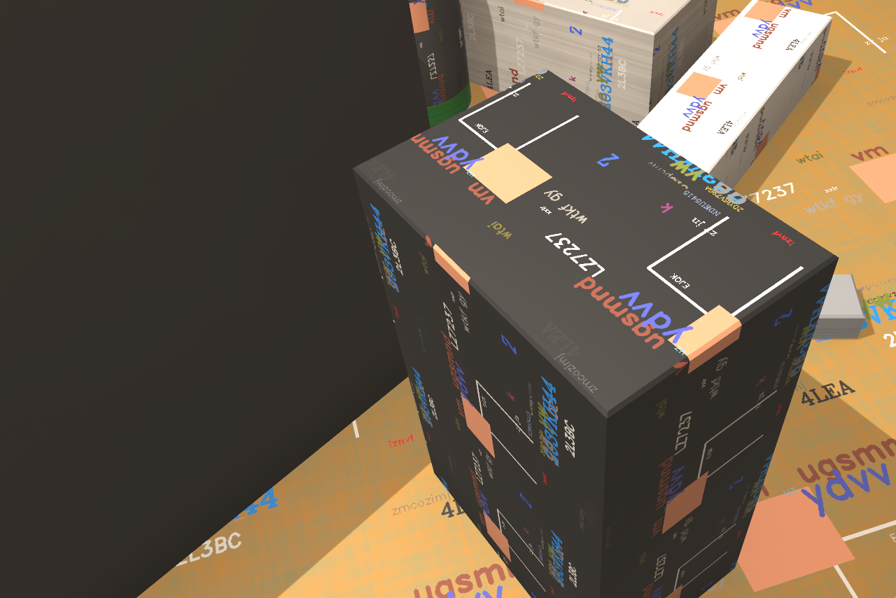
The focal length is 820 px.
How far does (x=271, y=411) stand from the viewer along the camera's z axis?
31.1cm

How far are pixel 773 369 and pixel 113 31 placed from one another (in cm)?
17.6

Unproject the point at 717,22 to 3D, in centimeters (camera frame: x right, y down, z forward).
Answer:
(17.1, -17.5, 52.0)

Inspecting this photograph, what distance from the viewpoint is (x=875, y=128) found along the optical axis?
0.436 metres

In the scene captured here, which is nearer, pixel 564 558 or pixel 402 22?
pixel 564 558

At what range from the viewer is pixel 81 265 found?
0.224m

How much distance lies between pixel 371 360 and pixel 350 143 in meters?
0.103

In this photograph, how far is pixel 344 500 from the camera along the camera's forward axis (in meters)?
0.328

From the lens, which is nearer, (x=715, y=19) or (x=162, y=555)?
(x=162, y=555)

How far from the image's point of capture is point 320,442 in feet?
1.129

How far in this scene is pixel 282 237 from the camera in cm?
27.0

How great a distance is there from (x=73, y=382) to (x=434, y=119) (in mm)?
289

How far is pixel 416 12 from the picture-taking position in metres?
0.428

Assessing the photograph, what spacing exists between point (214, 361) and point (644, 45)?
0.264 m

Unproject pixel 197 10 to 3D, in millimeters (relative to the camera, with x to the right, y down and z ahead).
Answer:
(-64, -74, 210)

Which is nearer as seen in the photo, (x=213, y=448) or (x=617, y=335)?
(x=617, y=335)

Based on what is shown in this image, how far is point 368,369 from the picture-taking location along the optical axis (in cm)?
34.1

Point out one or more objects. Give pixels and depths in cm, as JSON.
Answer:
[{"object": "box", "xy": [591, 338], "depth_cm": 16.6}]
